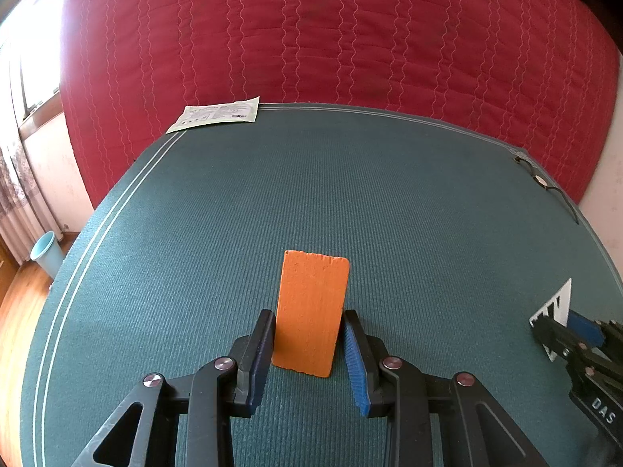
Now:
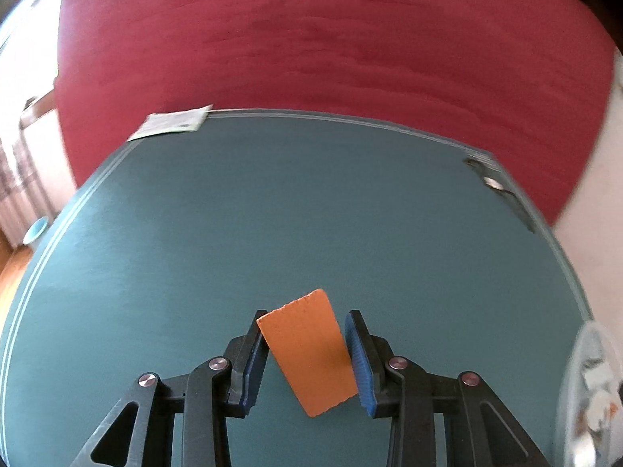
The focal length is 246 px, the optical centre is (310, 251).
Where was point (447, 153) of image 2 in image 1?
[499, 152]
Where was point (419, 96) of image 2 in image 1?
[466, 96]
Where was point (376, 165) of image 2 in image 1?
[458, 164]
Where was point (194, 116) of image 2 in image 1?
[245, 107]
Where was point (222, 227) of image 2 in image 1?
[356, 228]
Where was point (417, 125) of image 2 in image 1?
[464, 124]
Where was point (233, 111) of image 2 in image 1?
[285, 105]
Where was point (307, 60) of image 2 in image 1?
[362, 54]
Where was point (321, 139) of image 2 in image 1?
[397, 136]
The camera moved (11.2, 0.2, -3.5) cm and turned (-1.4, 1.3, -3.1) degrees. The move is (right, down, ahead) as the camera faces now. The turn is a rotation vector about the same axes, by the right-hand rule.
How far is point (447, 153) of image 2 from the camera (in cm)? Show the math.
Same point in image 1: (499, 152)
Lens distortion: too large to triangulate
Depth by eye ≈ 38.5 cm
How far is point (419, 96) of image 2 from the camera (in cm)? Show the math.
Same point in image 1: (466, 96)
Lens distortion: too large to triangulate
Depth by eye ≈ 39.5 cm
